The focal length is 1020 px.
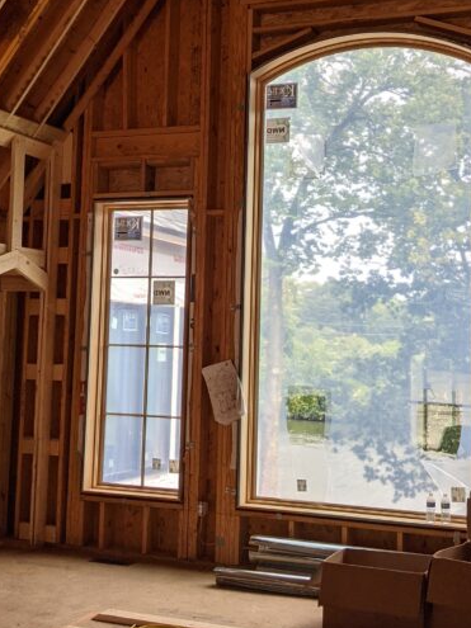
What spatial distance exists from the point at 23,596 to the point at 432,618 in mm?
2576

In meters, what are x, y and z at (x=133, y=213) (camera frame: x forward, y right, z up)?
(8.26, -0.83, 0.82)

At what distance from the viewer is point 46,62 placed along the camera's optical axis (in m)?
7.65

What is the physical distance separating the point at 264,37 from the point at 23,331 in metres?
3.10

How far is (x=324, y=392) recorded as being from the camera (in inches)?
301

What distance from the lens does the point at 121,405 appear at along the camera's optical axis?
8223mm

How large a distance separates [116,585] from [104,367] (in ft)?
6.16

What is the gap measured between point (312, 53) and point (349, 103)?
0.51 metres

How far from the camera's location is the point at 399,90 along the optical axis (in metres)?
7.47

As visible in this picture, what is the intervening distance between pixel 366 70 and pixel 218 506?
11.3 feet

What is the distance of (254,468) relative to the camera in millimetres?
7719

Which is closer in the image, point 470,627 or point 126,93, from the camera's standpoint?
point 470,627

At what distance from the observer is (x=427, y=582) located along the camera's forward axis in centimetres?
572

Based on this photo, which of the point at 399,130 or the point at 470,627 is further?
the point at 399,130

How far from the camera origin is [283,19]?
7731mm

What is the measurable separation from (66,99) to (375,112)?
259 cm

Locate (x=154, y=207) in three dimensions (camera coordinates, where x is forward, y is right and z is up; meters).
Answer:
(8.16, -0.65, 0.86)

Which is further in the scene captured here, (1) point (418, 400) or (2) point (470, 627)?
(1) point (418, 400)

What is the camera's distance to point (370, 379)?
24.6 ft

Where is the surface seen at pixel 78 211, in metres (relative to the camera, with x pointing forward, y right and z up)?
(8.31, -1.29, 0.84)

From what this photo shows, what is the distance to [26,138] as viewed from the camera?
787 cm
